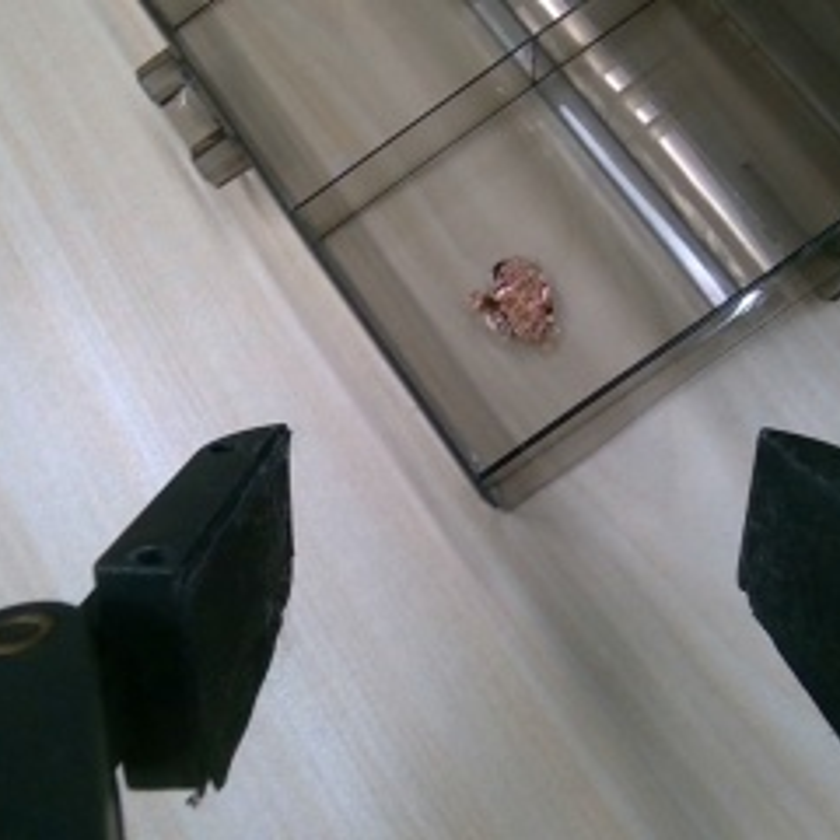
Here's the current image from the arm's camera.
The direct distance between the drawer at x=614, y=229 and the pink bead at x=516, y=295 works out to 3 cm.
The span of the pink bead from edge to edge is 2 cm.
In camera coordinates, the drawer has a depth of 18 cm.
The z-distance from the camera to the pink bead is 18 cm.
